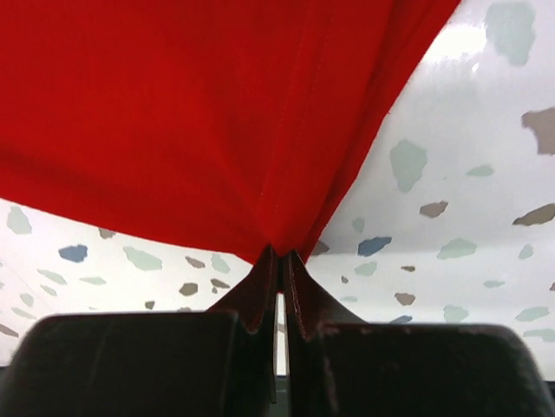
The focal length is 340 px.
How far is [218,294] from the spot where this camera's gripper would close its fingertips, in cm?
5.1

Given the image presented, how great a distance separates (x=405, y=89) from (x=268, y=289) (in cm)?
7.2

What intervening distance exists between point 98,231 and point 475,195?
0.16m

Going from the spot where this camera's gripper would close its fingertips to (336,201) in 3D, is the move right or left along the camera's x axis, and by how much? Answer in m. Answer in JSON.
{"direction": "right", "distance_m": 0.021}

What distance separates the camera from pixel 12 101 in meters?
0.12

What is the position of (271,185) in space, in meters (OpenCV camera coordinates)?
(-0.005, -0.011, 0.128)

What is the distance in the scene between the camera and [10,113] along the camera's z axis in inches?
4.81

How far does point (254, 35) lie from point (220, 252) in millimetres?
95

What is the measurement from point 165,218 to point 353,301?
0.325 feet

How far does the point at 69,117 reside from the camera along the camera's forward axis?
0.398 feet

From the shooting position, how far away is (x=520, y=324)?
0.17 metres

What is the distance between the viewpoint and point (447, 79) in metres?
0.10

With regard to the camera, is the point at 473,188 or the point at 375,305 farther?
the point at 375,305

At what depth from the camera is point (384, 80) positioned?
102 mm

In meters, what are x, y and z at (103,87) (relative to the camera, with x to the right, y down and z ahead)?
(-0.061, -0.042, 0.113)

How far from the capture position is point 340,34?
3.76 inches

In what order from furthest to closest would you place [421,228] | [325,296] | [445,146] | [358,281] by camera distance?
1. [358,281]
2. [421,228]
3. [445,146]
4. [325,296]

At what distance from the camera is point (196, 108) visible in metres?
0.11

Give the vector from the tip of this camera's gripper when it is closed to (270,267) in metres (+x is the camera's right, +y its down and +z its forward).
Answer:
(-0.003, 0.000, -0.033)

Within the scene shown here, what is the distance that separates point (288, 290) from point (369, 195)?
5.5 centimetres

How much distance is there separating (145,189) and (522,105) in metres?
0.14

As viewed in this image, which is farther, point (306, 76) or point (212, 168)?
point (212, 168)

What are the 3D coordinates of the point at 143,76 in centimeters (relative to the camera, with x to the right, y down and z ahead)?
(-4.6, -4.4, 10.9)

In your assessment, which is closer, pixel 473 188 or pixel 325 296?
pixel 325 296

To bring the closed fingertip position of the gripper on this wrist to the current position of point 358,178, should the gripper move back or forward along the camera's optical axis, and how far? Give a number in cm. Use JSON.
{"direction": "back", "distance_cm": 2.4}

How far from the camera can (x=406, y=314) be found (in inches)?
6.80

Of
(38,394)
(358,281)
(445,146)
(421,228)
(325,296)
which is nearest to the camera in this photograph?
(38,394)
